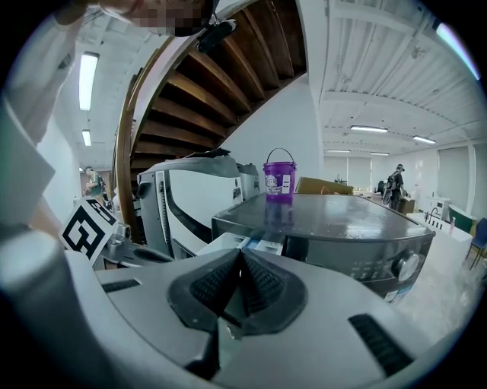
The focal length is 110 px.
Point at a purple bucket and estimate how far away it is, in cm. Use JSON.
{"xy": [279, 173], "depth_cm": 48.9}
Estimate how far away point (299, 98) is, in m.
1.26
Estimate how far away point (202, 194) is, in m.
0.52
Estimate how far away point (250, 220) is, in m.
0.28
